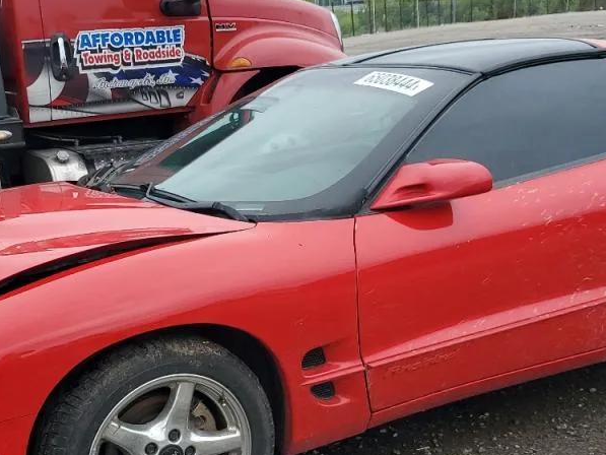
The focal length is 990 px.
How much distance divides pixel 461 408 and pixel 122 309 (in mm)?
1719

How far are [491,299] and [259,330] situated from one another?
87 centimetres

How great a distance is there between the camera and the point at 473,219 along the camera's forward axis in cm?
329

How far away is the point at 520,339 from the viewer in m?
3.40

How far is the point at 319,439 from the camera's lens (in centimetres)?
308

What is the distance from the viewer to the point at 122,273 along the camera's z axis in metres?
2.78

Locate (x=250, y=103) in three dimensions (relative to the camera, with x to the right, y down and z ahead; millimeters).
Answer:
(-221, -513, 4195)

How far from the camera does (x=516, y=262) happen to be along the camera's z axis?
334 cm

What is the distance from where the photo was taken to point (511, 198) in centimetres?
340

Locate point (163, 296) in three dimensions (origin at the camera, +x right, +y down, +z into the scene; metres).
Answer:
(-0.39, 0.19, 2.76)

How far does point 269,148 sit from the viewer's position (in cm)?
366

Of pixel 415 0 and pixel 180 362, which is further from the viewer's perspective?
pixel 415 0

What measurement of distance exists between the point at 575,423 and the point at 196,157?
5.78 feet

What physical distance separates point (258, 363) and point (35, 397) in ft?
2.37

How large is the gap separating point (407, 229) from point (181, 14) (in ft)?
13.4

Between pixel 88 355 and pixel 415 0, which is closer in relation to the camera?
pixel 88 355

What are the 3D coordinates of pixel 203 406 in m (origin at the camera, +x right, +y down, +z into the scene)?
(-0.30, 0.53, 2.91)

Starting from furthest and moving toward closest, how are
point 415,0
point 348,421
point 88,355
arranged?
point 415,0 → point 348,421 → point 88,355

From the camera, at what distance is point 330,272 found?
3020mm

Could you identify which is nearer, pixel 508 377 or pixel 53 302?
pixel 53 302

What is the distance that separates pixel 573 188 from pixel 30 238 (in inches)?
73.0

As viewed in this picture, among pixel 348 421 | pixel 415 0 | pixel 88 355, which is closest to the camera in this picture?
pixel 88 355

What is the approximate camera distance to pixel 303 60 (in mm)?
7374
